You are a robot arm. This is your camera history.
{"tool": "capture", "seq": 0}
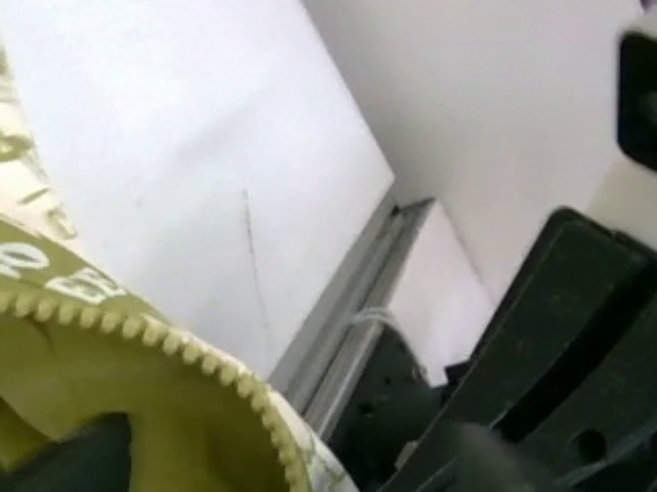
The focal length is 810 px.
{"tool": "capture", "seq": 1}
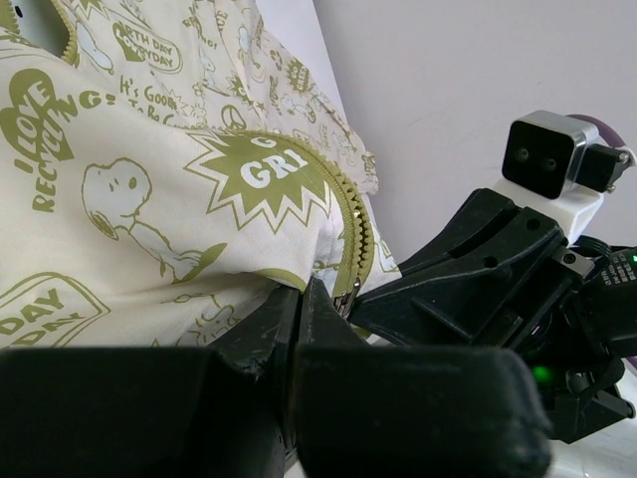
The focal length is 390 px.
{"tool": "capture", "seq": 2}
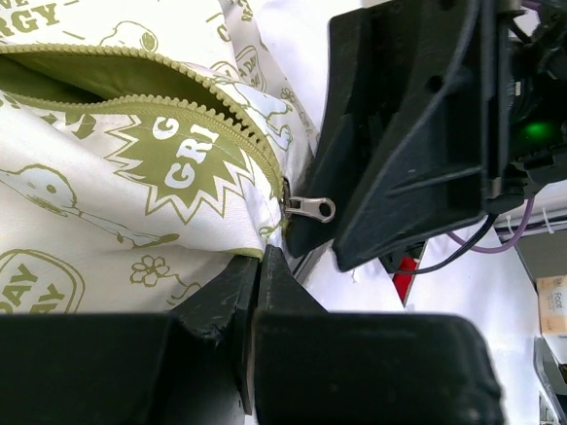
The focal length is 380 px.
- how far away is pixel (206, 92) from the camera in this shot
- About 14.9 centimeters from the camera.
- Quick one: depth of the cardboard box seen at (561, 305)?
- It's about 65.9 centimeters away.
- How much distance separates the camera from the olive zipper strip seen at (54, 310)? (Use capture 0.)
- Roughly 11.4 centimeters from the viewpoint.
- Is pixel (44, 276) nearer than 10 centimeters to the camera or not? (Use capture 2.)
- no
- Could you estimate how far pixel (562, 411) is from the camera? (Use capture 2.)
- Roughly 61.9 centimeters.
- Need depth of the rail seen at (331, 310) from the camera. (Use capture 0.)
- Depth: 55.5 centimeters.
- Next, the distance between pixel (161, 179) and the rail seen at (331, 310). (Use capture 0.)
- Just about 16.8 centimeters.
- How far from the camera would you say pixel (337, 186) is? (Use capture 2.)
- About 17.8 centimeters from the camera.
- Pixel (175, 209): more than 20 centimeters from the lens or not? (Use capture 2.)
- no
